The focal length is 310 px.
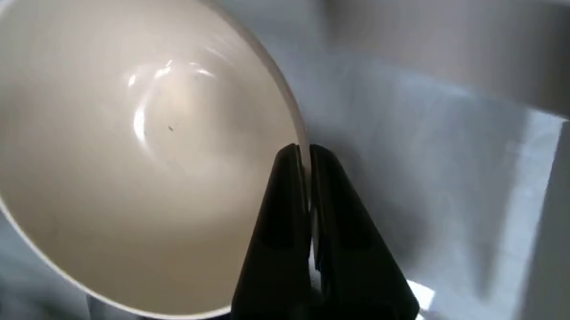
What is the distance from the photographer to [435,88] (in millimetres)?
637

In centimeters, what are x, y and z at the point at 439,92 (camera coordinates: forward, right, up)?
(63.8, 31.5, 13.8)

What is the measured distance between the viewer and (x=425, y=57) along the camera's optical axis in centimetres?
51.9

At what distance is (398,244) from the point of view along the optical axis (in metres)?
0.664

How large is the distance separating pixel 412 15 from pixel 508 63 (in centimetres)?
16.6

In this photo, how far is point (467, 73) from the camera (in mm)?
508

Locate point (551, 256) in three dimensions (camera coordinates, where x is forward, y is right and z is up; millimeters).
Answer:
(449, 387, -140)

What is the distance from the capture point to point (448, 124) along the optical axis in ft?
2.091

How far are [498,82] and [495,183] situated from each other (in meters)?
0.226

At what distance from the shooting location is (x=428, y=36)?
51.0 centimetres

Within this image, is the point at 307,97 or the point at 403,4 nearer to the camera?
the point at 403,4

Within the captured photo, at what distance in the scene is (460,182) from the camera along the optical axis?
25.08 inches

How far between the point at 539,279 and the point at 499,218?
6.98 inches

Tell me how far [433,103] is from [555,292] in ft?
1.225

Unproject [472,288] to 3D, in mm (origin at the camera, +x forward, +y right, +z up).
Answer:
(632, 384, -264)

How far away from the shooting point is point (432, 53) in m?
0.515

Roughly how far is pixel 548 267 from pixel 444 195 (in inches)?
8.55

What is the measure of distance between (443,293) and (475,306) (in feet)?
0.210

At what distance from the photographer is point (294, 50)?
0.683 meters
